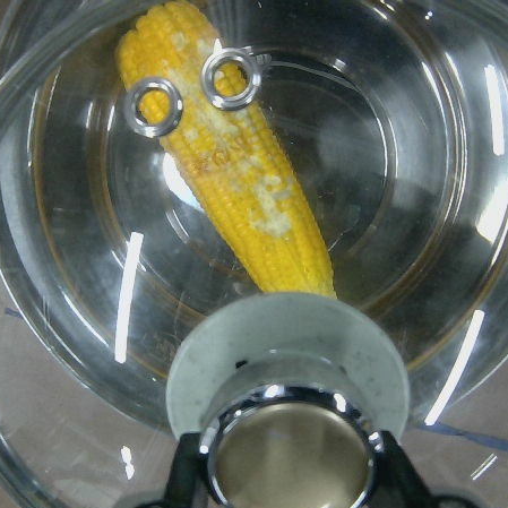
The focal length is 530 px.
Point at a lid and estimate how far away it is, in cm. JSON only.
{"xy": [423, 132], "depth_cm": 27.9}
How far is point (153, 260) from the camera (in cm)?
29.8
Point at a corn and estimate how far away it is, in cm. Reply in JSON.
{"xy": [230, 158], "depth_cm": 23.9}
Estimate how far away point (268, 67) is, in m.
0.288
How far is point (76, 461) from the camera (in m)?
0.347
